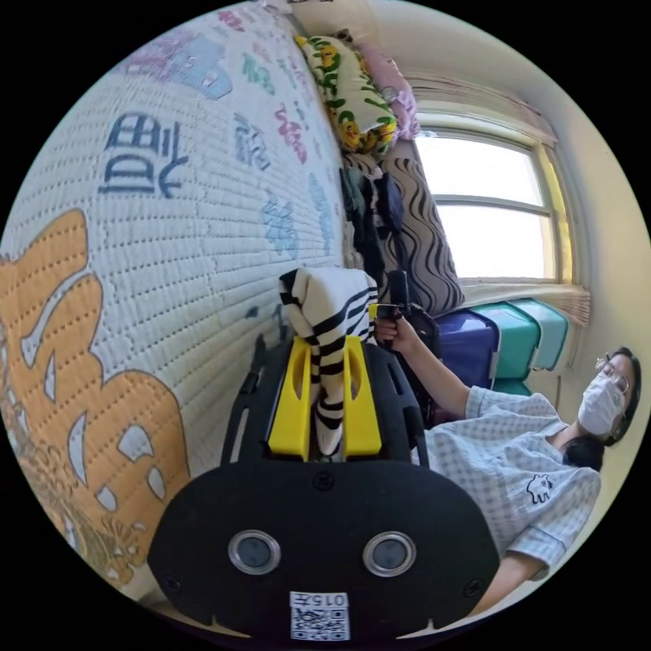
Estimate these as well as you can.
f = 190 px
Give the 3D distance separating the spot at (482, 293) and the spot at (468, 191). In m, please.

0.975 meters

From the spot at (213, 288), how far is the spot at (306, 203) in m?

0.249 meters

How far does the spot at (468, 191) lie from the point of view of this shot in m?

1.120 meters

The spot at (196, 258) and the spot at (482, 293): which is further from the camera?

the spot at (482, 293)

